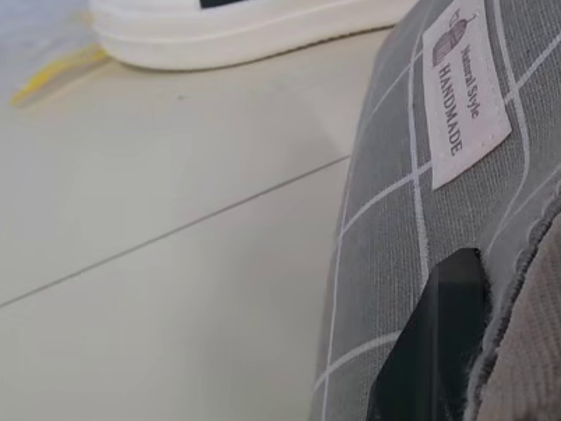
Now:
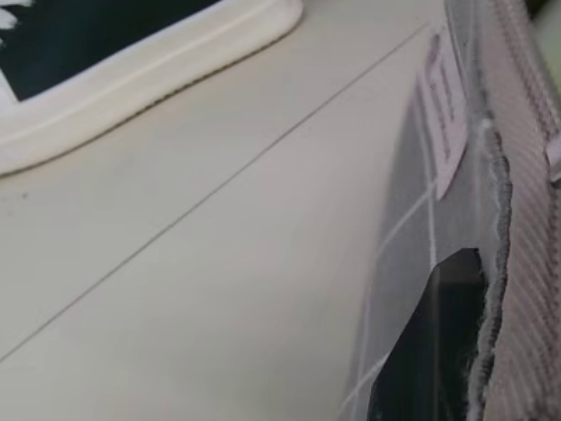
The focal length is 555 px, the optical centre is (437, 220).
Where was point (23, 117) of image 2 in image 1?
[200, 23]
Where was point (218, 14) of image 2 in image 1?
out of view
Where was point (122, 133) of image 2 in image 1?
[281, 62]
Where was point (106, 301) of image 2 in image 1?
[220, 232]
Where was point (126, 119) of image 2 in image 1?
[288, 50]
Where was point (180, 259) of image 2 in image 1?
[297, 215]
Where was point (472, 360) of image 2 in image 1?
on the gripper
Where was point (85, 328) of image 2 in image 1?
[194, 252]
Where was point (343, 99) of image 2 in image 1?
hidden
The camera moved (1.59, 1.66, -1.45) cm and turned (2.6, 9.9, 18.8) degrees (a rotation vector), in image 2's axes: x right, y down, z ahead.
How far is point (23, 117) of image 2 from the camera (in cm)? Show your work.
Match in image 1: (200, 23)
Lens distortion: too large to triangulate
Estimated depth ≈ 32.4 cm
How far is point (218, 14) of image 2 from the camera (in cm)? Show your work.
Match in image 1: out of view, so can't triangulate
Estimated depth ≈ 35.6 cm
